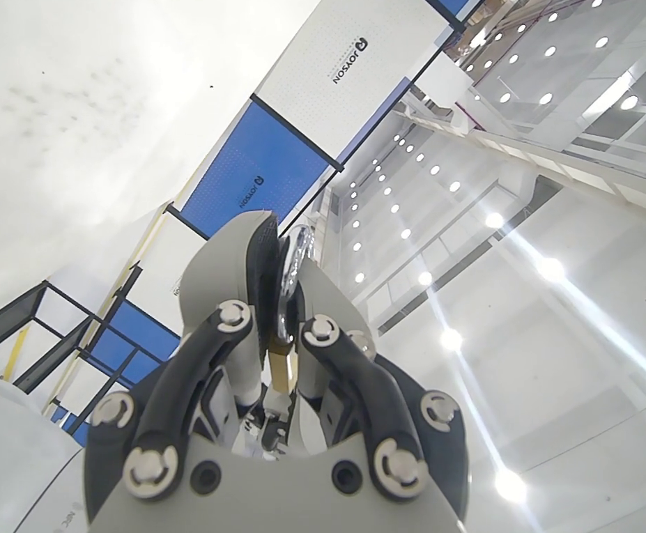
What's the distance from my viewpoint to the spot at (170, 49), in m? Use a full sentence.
Along the camera's viewing axis, the spot at (170, 49) is 0.23 metres out.
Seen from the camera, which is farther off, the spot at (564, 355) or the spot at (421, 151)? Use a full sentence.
Of the spot at (564, 355) and the spot at (421, 151), the camera is farther from the spot at (421, 151).
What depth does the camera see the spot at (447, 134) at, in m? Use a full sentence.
Along the camera's viewing axis, the spot at (447, 134) is 11.42 metres out.
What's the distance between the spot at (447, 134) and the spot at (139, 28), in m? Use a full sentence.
The Euclidean distance from the spot at (447, 134) to the spot at (139, 28) measures 12.77 metres.
